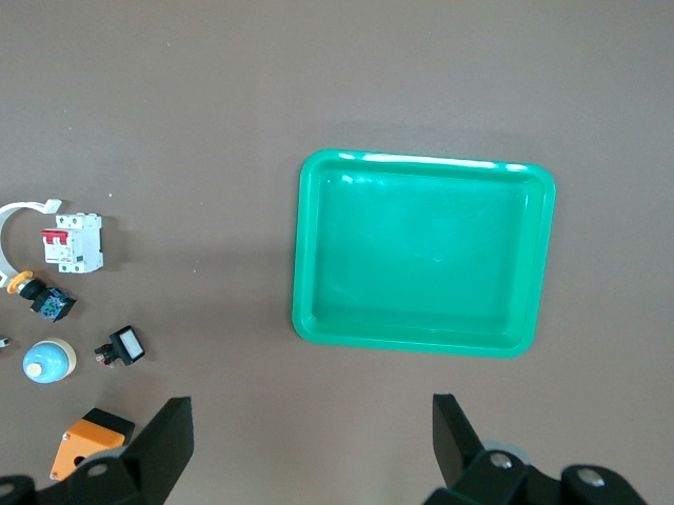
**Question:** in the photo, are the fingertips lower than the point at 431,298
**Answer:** Yes

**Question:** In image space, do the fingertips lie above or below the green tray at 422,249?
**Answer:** Below

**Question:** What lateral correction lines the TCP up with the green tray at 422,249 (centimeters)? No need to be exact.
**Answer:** Right 13 cm

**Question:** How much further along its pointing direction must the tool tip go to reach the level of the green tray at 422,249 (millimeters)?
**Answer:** Around 408 mm

